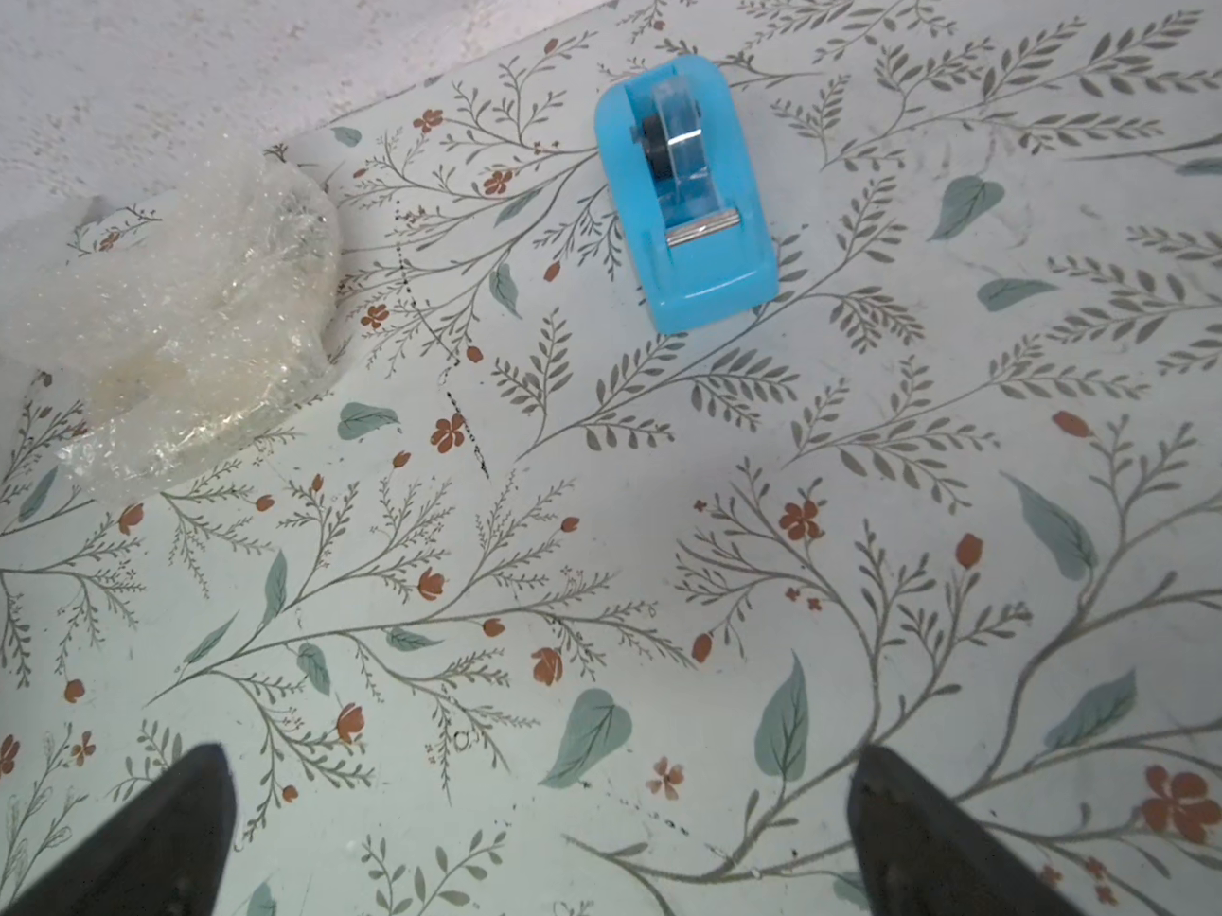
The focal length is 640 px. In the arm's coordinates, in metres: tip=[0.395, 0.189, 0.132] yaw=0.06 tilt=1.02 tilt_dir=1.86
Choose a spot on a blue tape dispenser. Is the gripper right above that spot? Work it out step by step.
Blue tape dispenser: at (690, 191)
Where the gripper would land: (684, 800)
Gap right in the picture ≈ 0.029 m
Gap up in the picture ≈ 0.195 m
Picture right, in the arm's axes = (cos(yaw), sin(yaw)) = (cos(0.06), sin(0.06)) = (0.998, 0.060)
Picture up, in the arm's axes = (-sin(yaw), cos(yaw)) = (-0.060, 0.998)
Move = gap right × picture right + gap up × picture up = 0.029 × (0.998, 0.060) + 0.195 × (-0.060, 0.998) = (0.017, 0.196) m
Target = tip + move = (0.395, 0.189) + (0.017, 0.196) = (0.412, 0.385) m
Distance to move = √(0.017² + 0.196²) = 0.197 m
Lined up (within 0.02 m)? 0.197 ≥ 0.02, so no
